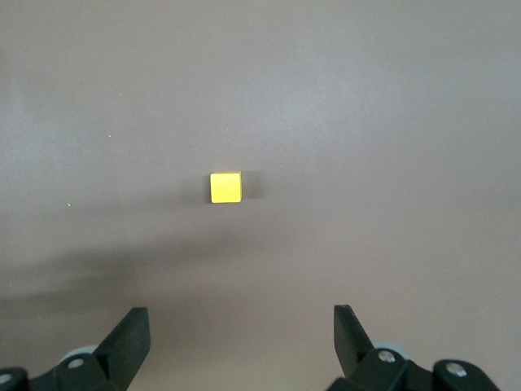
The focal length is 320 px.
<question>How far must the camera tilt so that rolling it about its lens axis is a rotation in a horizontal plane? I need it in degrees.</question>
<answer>9 deg</answer>
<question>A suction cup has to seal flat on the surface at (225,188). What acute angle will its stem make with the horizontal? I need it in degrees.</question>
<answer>88 deg</answer>
